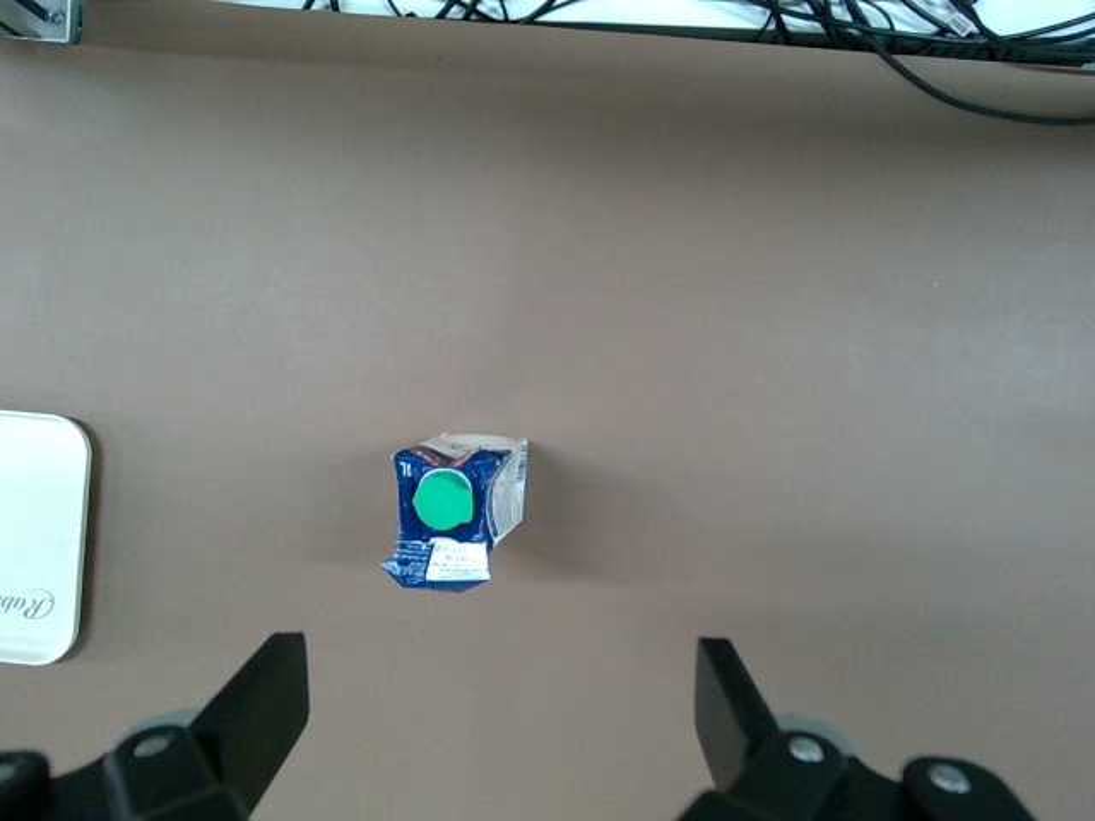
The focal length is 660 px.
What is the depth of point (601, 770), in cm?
56.9
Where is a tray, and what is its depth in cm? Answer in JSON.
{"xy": [35, 536], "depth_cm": 57.4}
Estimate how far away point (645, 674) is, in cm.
56.5
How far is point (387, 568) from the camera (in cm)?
37.2
